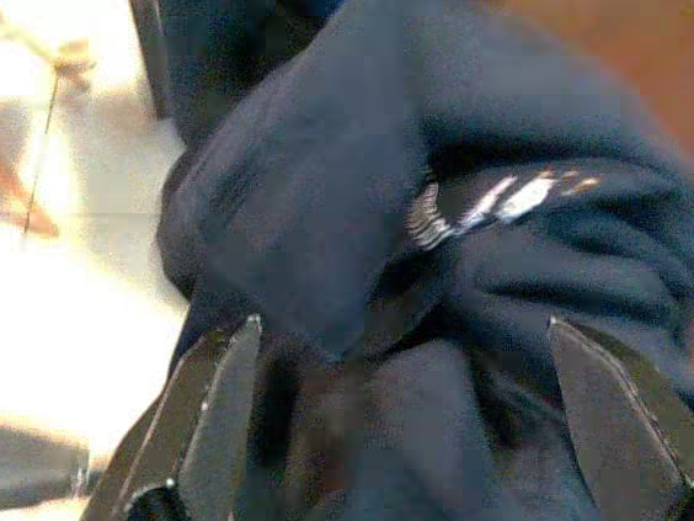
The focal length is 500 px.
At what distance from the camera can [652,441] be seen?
2.80 inches

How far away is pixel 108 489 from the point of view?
0.216 feet

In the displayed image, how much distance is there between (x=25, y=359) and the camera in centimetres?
91.1

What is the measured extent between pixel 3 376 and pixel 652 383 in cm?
107.3

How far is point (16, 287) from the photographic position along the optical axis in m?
0.951

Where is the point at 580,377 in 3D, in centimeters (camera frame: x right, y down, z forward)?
(4.6, 2.3, 9.6)

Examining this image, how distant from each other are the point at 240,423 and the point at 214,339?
17 mm

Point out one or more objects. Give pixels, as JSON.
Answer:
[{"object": "garment", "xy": [462, 224]}]

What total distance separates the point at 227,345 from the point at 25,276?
105.1cm

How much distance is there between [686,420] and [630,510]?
0.017m

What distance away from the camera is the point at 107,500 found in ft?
0.212

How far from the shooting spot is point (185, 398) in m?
0.078

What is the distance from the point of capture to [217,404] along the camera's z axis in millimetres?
81

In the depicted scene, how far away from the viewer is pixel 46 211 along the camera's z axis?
100.9cm

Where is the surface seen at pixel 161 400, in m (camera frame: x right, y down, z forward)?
(-0.030, 0.022, 0.080)
